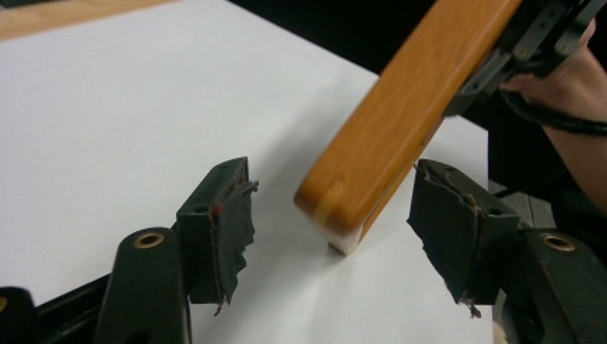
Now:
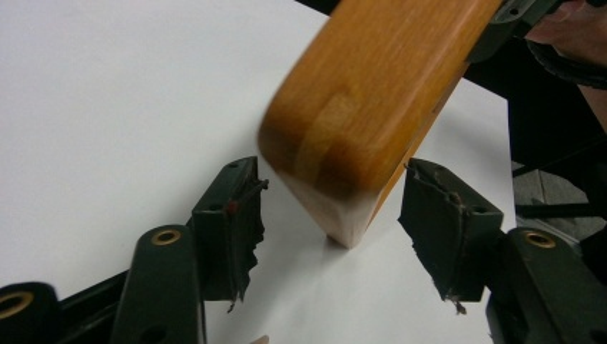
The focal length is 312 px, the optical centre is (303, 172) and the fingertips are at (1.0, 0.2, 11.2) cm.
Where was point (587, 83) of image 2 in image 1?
[548, 124]
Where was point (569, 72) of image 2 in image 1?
[533, 113]
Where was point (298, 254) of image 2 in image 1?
[294, 257]
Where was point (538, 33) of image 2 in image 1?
[510, 84]
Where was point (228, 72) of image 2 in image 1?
[241, 102]
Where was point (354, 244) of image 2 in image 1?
[351, 252]
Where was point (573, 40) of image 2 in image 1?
[536, 89]
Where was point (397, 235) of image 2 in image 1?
[399, 238]
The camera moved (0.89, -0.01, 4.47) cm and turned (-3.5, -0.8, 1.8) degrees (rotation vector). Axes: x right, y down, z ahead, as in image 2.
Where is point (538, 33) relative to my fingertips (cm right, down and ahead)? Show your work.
Same point in image 1: (510, 84)
Lens distortion: small
Without the rotation = (510, 84) rotated by (3.5, 0.8, -1.8) degrees = (517, 55)
Disparity in y = 55 - 33 = 22 px
Pixels from centre = 55 - 172 = -117 px
Depth = (focal length × move down - pixels from centre × move ahead) / disparity = (312 × (-0.01) - (-117) × 4.47) / 22 = (-3.12 - (-522.99)) / 22 = 519.87 / 22 = 23.6 cm
Right of the camera ≈ 18.0 cm
Down from the camera ≈ -10.6 cm
From the fingertips = (right, down, depth) - fingertips = (18.0, -10.6, 23.6) - (1.0, 0.2, 11.2) = (17.0, -10.8, 12.4) cm
Between the fingers? no
